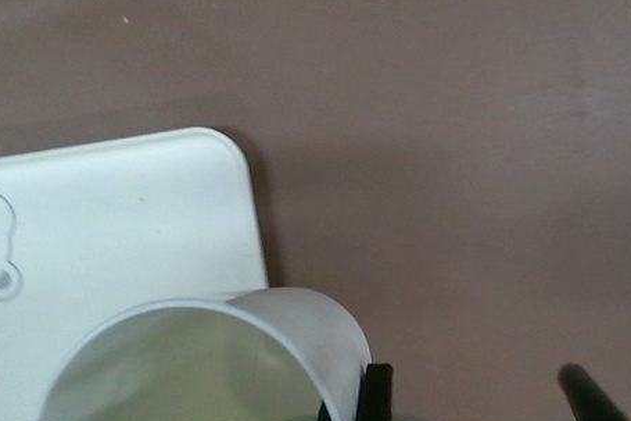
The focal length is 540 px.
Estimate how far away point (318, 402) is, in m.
0.195
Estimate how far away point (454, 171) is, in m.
0.363
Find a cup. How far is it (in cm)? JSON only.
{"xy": [172, 374], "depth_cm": 17.1}
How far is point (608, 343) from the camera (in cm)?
36.6
